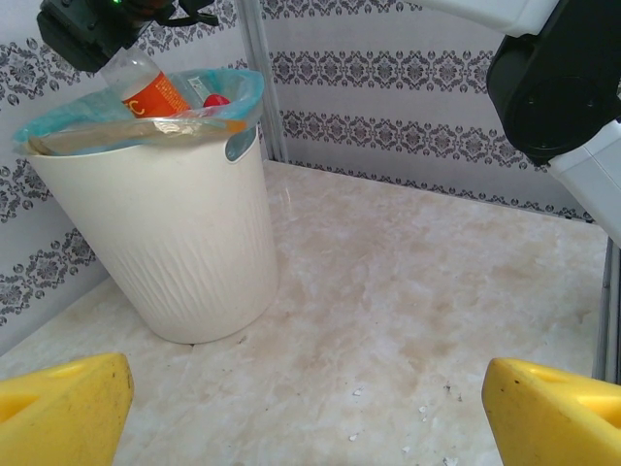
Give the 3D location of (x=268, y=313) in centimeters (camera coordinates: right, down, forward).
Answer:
(-5.2, 11.2, 55.6)

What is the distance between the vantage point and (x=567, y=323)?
0.469 metres

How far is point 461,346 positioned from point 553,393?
1.428 ft

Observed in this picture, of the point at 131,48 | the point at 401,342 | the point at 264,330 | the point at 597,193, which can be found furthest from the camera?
the point at 264,330

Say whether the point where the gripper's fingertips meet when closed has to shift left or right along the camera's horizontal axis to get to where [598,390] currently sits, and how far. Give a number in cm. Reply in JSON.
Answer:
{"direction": "right", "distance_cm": 5.6}

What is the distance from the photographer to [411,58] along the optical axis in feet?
2.257

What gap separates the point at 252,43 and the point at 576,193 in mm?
737

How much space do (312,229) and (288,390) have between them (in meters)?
0.317

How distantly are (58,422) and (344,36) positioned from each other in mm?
794

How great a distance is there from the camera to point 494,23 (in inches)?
9.75

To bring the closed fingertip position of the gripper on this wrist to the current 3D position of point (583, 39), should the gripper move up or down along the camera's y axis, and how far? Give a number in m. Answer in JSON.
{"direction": "up", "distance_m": 0.151}

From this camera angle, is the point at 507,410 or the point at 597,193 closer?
the point at 507,410

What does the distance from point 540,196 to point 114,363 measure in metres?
0.787

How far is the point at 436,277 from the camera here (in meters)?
0.564

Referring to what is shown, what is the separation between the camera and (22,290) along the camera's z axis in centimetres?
57.9

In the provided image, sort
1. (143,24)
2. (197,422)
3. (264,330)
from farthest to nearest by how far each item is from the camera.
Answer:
(264,330) → (197,422) → (143,24)

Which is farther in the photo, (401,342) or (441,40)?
(441,40)

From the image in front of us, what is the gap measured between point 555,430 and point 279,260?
1.912 ft

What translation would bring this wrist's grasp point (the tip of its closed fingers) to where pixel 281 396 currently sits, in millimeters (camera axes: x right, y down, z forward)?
(-27, 155, 357)

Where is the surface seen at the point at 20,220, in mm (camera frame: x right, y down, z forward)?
(-417, -23, 556)

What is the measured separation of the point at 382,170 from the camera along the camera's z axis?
2.832 ft

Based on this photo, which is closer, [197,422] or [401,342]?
[197,422]

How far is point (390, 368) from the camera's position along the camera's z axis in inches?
18.05

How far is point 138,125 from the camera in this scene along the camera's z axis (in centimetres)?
32.4

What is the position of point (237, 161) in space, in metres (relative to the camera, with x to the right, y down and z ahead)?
(-0.072, -0.080, 0.411)

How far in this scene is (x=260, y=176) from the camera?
1.573 ft

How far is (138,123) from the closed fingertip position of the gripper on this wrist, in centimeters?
30.0
